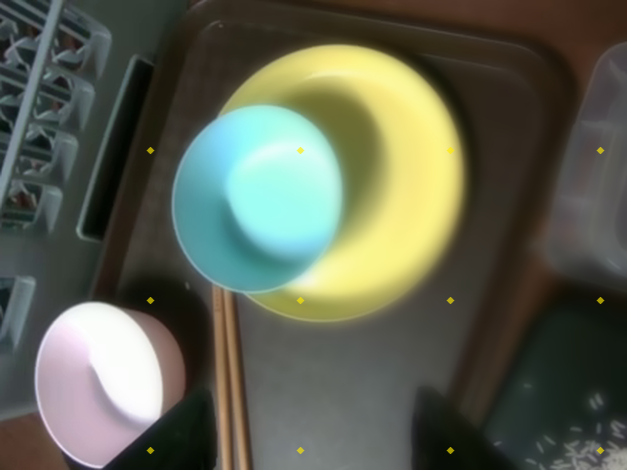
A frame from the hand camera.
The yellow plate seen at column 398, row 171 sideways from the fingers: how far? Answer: The side-to-side move that centers the gripper on the yellow plate seen at column 398, row 171 is 5.9cm right.
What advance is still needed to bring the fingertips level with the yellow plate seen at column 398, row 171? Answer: Depth-wise, along the approach, the yellow plate seen at column 398, row 171 lies in front of the fingers by 23.3cm.
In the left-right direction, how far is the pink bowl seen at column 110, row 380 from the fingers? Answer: With respect to the gripper tips, the lateral displacement of the pink bowl seen at column 110, row 380 is 16.3cm left.
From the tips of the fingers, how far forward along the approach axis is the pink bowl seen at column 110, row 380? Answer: The gripper's remaining advance to be level with the pink bowl seen at column 110, row 380 is 23.0cm.
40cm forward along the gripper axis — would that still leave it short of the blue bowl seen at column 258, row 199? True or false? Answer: false
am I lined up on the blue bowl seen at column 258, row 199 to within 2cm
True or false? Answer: false
